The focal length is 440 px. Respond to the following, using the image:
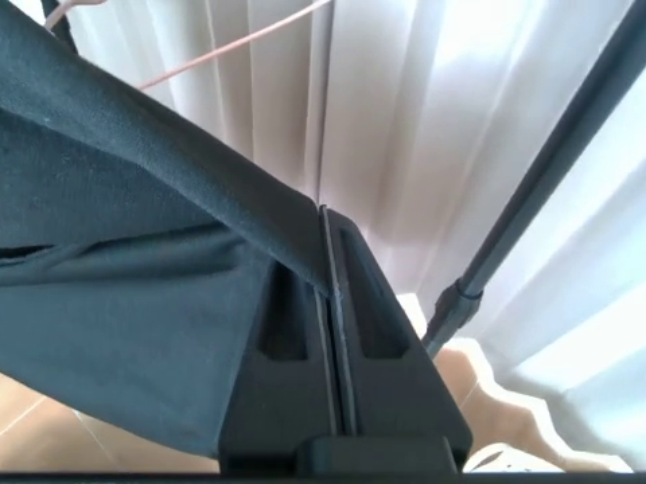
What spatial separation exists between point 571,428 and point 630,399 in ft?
0.79

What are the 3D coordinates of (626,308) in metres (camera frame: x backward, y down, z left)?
(-0.812, 0.118, -0.537)

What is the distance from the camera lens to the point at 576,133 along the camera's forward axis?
0.25 m

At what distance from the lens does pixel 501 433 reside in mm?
1163

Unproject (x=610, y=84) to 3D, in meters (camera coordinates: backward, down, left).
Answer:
(-0.222, -0.077, -0.139)

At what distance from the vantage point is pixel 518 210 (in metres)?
0.30

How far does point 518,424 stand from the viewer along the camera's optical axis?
3.882ft

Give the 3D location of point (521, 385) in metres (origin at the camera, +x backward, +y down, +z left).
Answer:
(-1.182, 0.377, -0.519)

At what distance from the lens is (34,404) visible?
1.12 m

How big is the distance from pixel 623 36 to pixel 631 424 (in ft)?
3.54

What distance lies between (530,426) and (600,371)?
30.9 centimetres

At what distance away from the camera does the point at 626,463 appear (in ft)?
3.65

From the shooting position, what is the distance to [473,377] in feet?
4.08

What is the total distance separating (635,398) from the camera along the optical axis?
943 mm

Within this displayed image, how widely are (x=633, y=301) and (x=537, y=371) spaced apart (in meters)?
0.37

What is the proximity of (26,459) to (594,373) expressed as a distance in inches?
54.29

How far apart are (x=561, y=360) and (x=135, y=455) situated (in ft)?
3.48

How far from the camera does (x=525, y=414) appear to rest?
1.20 metres
